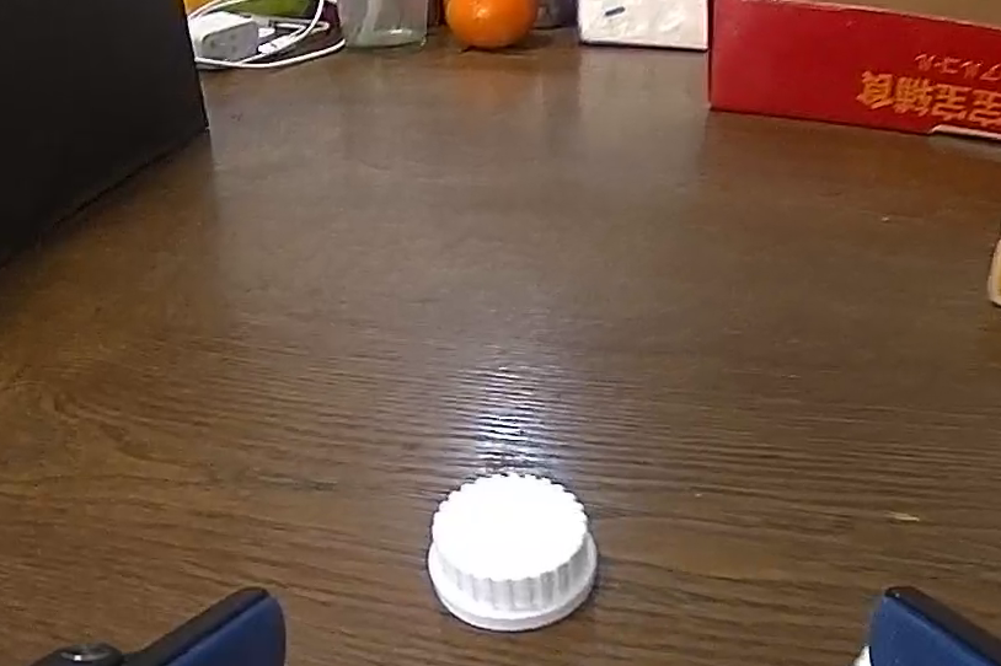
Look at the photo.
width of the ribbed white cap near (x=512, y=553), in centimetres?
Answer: approximately 4.1 centimetres
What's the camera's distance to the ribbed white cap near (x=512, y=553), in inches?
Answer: approximately 8.3 inches
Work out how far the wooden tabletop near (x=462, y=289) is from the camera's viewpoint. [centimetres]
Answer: approximately 34.6 centimetres
